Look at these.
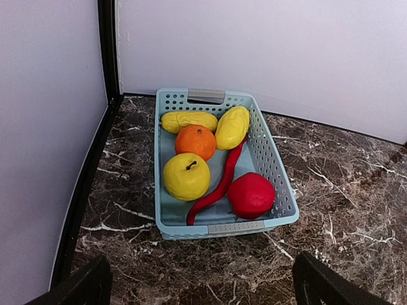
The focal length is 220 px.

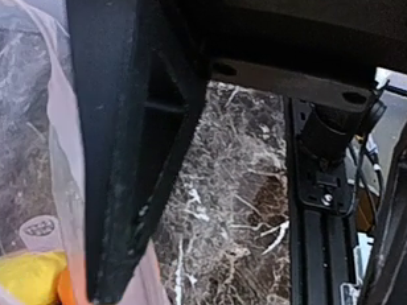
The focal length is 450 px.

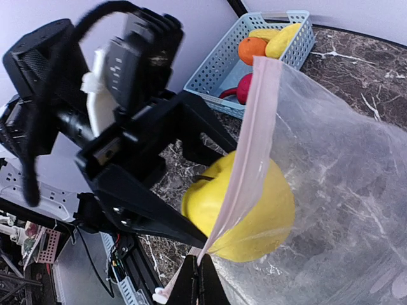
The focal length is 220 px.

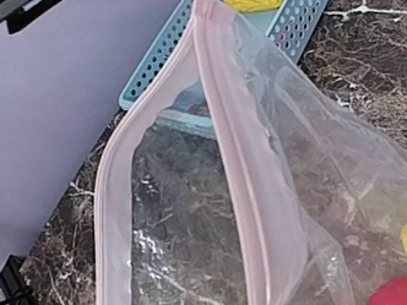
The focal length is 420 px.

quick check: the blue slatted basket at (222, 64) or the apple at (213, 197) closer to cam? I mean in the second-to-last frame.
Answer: The apple.
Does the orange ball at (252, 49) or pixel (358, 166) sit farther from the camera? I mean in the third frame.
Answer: The orange ball at (252, 49).
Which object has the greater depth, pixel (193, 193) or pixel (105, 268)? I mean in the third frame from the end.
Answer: Pixel (193, 193).
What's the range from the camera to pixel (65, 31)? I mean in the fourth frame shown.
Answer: Roughly 68.3cm.
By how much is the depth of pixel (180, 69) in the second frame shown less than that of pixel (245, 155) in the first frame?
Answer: 33.3cm.
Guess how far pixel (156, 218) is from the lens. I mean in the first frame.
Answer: Roughly 26.2cm.
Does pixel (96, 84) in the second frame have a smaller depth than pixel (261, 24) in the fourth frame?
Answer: Yes.
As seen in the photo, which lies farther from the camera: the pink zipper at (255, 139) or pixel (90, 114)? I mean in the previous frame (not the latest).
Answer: Pixel (90, 114).
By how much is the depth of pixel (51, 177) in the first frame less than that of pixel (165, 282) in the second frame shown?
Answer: 12.4cm.
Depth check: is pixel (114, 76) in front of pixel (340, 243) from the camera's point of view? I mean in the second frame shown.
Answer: Yes.
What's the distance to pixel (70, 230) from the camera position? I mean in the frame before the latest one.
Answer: Roughly 67.9cm.
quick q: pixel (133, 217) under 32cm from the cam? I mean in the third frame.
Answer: Yes.
